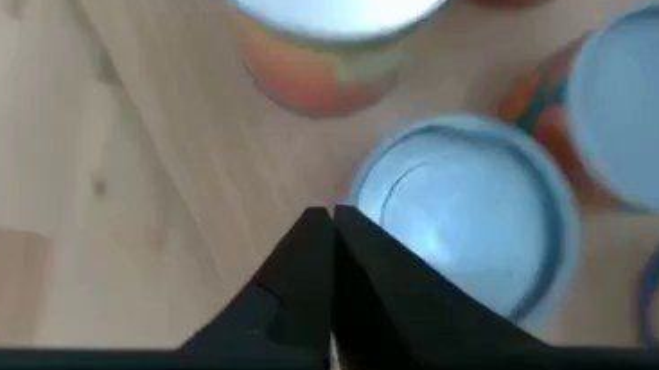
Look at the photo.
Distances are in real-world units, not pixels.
What distance is there between pixel (548, 252) and pixel (38, 63)? Answer: 9.0 in
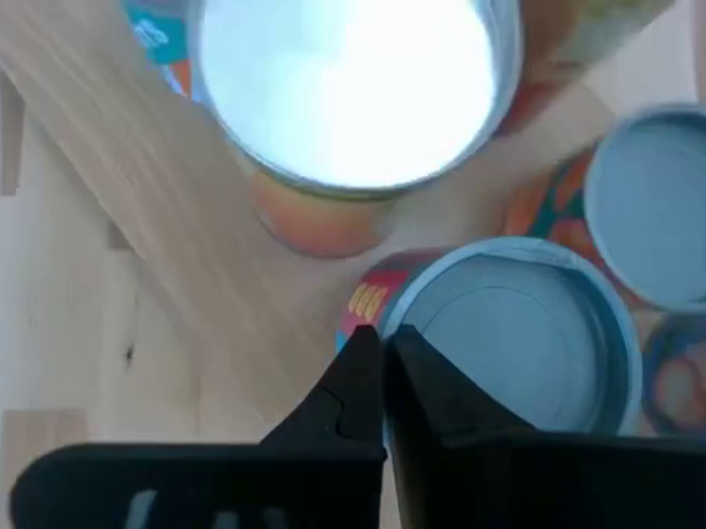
What distance is there between pixel (539, 315) and pixel (678, 384)? Answer: 4.0 in
